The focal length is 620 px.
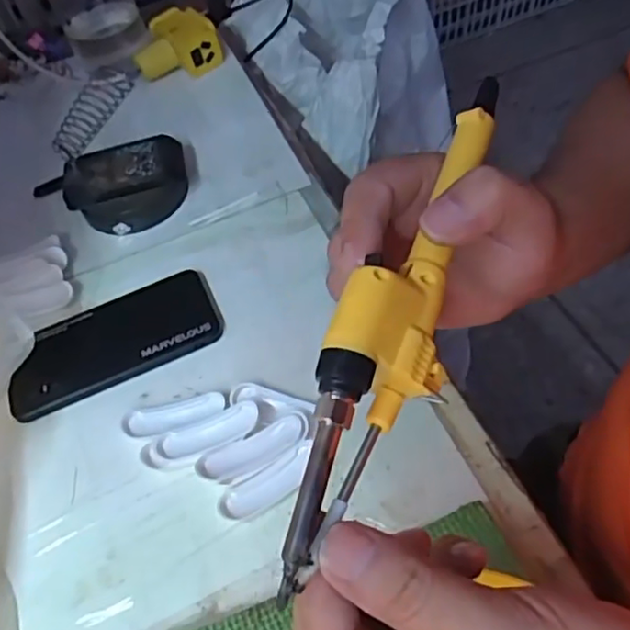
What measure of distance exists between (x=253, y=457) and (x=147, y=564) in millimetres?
89

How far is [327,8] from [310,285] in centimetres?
55.5

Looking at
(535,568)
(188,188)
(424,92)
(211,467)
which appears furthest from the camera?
(424,92)

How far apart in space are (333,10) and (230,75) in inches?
10.70

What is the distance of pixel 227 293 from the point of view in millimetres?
495

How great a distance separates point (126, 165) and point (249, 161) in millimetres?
113

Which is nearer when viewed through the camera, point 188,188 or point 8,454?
point 8,454

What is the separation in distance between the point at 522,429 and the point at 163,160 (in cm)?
85.8

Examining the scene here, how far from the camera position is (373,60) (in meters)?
0.603

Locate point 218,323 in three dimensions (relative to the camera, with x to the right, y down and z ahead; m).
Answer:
(-0.074, 0.007, 0.472)

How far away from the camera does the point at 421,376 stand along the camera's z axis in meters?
0.216

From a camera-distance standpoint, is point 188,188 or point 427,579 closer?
point 427,579

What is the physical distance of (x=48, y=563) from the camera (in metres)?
0.382

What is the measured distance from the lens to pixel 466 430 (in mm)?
398

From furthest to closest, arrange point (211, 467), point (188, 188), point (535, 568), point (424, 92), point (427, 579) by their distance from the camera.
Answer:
point (424, 92)
point (188, 188)
point (211, 467)
point (535, 568)
point (427, 579)

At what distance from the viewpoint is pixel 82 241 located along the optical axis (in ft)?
1.867

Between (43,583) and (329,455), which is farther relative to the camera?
(43,583)

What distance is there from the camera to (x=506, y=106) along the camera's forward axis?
1.745 metres

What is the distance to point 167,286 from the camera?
1.645 feet

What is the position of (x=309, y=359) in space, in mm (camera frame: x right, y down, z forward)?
(-4, 32, 442)

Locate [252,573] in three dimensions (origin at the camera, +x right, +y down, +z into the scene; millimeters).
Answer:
(-37, 152, 365)

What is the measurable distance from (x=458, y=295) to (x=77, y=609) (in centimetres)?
28.5

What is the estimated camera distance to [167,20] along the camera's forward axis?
27.20 inches
